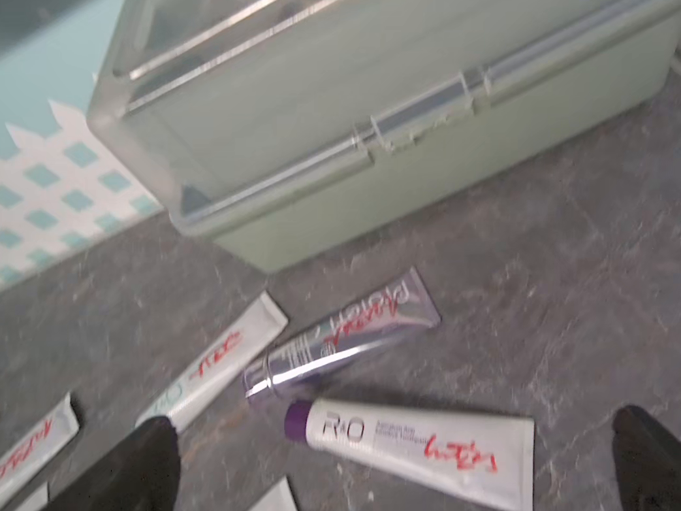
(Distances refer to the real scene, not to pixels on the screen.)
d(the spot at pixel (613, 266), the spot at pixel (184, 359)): 16 inches.
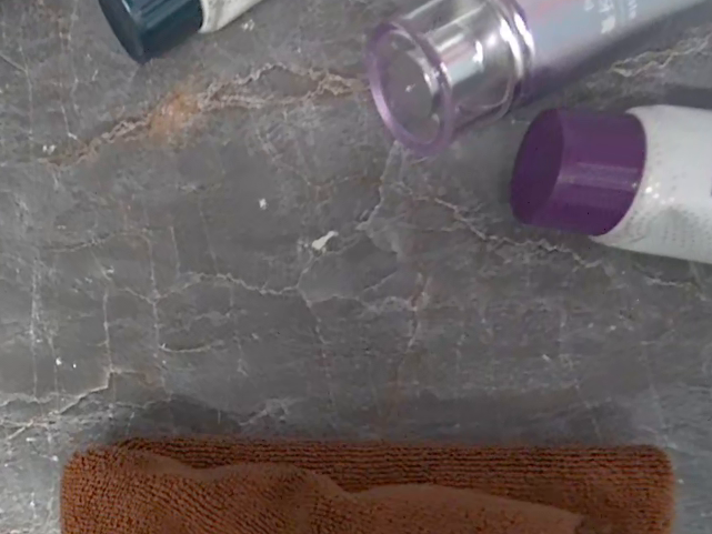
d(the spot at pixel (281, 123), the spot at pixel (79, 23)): 3 inches.
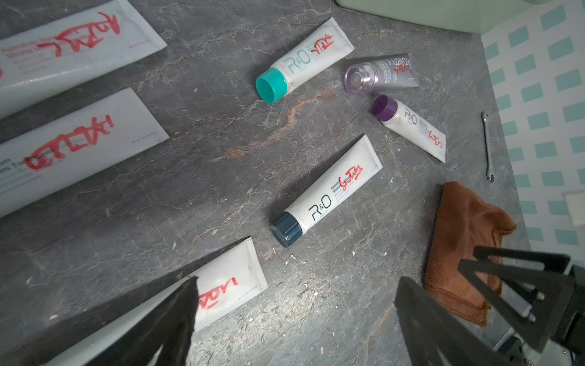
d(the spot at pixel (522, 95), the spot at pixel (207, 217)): 27 inches.
